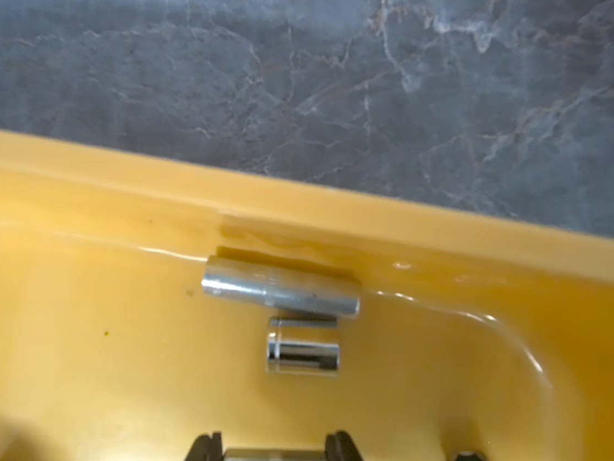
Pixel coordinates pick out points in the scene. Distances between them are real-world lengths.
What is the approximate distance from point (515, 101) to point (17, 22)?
16.9cm

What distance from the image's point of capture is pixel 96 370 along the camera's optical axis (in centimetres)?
11.3

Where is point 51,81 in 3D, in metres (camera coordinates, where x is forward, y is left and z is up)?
(0.121, 0.089, 0.048)

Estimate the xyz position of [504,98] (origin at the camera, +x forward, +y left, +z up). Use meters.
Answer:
(0.124, -0.061, 0.038)

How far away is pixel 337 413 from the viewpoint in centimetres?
11.4

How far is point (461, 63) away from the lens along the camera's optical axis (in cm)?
12.4

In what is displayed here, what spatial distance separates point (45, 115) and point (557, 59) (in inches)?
6.64

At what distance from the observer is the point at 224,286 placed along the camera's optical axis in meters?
0.106

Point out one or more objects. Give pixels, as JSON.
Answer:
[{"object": "storage box", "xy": [40, 188]}]

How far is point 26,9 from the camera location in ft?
0.399

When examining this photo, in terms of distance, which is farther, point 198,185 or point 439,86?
point 439,86

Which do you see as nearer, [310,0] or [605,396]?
[605,396]

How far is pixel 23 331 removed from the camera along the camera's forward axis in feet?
0.369

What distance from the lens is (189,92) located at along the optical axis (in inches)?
4.79

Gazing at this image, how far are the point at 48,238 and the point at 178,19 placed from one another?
0.266ft

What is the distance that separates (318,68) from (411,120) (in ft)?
0.111

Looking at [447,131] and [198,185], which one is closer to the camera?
[198,185]

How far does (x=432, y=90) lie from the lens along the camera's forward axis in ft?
0.405
